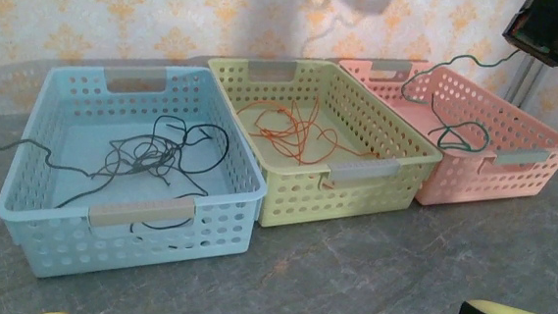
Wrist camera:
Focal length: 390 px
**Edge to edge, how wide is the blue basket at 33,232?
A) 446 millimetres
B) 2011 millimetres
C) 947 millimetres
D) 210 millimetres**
D

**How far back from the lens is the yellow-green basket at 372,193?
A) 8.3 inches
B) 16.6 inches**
B

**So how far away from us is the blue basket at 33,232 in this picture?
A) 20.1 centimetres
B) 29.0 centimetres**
B

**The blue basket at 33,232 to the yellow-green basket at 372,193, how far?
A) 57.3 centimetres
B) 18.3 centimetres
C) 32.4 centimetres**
C

